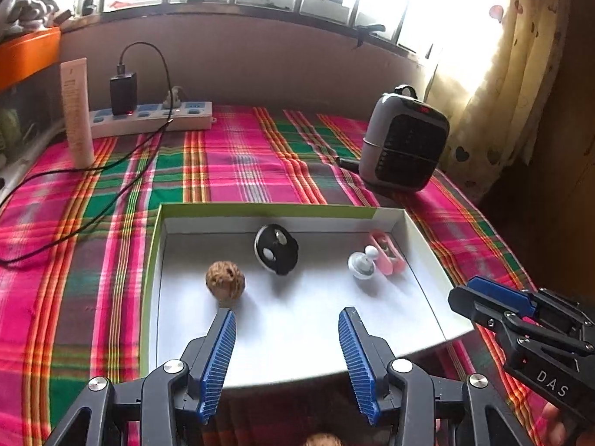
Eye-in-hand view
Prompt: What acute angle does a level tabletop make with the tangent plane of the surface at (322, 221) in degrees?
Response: 85°

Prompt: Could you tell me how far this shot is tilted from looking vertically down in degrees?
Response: 50°

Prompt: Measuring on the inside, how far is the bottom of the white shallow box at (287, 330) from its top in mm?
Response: 30 mm

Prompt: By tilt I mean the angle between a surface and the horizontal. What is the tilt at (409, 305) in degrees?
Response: 1°

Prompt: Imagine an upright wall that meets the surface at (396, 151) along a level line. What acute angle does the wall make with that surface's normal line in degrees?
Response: 84°

